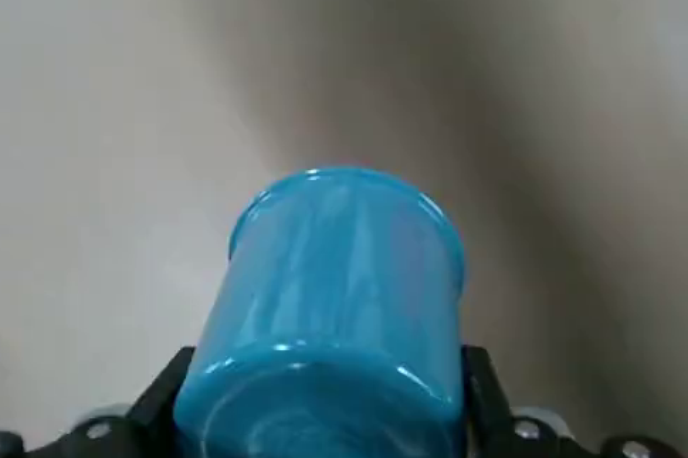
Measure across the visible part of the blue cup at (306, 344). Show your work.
Real size: about 6.2 cm
Opposite edges: (199, 344), (460, 344)
Size in pixels = 460 - 199 = 261 px
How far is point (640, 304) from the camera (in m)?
0.520
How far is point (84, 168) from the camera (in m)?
0.447
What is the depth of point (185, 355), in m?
0.136
